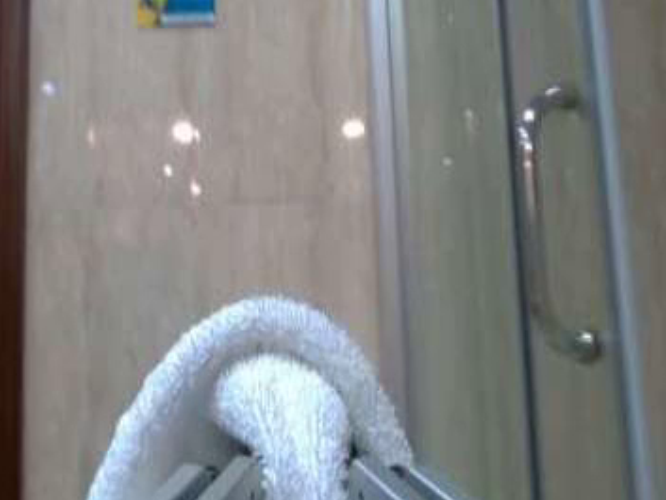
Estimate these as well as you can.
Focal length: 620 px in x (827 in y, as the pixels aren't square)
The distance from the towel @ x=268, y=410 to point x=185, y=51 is 0.80 m.
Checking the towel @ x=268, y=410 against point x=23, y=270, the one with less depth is the towel @ x=268, y=410.
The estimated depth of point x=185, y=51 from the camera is 0.91 m.
